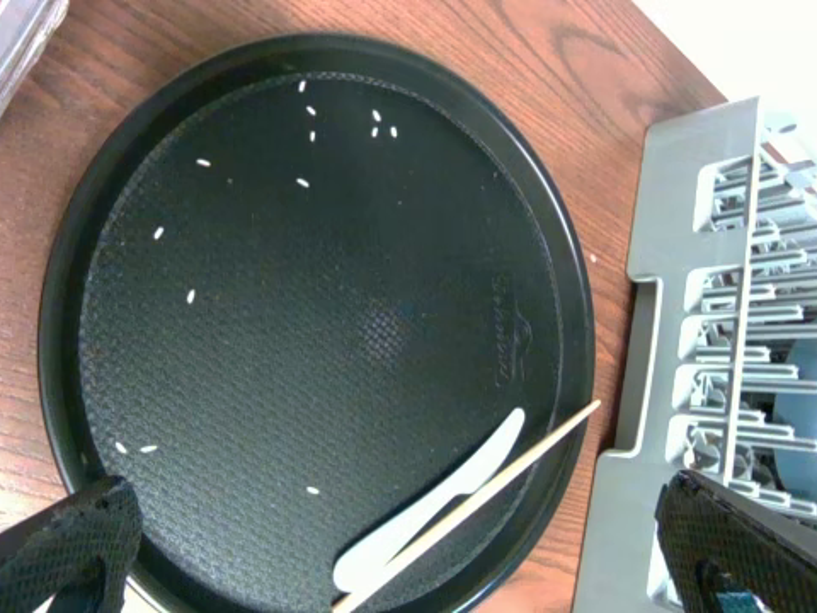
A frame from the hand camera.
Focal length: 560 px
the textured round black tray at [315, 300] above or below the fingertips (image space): Above.
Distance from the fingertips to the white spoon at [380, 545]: 26 cm.
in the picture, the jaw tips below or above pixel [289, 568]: Above.
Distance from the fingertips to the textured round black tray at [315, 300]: 23 cm.
